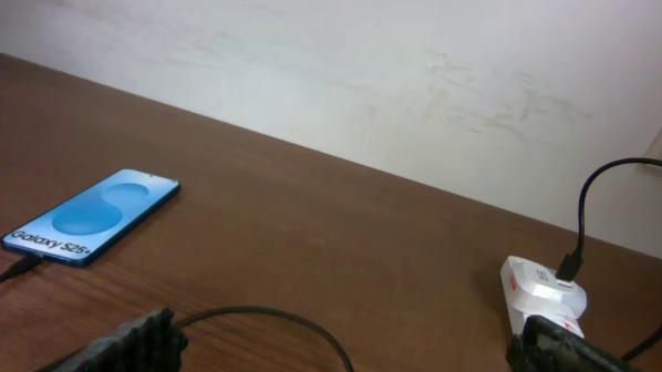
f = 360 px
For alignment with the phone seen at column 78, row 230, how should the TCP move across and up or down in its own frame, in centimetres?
You'd move 25 centimetres to the left and 9 centimetres down.
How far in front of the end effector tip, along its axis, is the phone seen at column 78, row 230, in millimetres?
It's 210 millimetres.
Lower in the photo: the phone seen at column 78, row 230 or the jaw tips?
In the photo, the jaw tips appear lower than the phone seen at column 78, row 230.
